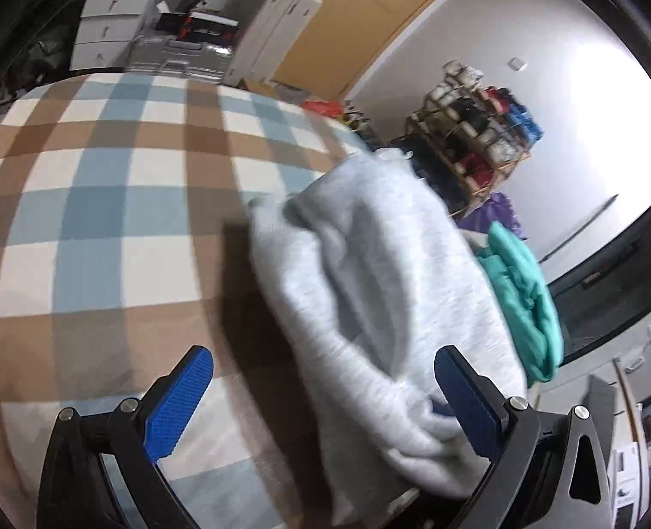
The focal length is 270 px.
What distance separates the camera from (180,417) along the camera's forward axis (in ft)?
0.237

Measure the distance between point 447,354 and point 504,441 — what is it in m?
0.048

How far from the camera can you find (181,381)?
0.077 metres

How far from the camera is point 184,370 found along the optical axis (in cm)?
8.1

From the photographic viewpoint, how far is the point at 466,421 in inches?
3.00

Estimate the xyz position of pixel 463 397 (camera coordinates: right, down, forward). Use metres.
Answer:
(0.051, 0.048, 0.081)

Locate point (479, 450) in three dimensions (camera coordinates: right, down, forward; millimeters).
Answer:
(52, 61, 63)

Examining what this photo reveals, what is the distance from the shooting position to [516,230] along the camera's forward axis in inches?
46.70

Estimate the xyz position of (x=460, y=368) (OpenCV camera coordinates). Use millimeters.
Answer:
(51, 39, 88)

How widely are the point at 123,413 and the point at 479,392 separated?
0.115 m

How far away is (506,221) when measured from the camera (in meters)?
1.208

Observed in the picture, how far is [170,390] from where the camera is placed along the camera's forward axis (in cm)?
7.0

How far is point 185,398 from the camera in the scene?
7.8 centimetres

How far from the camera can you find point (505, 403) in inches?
2.55
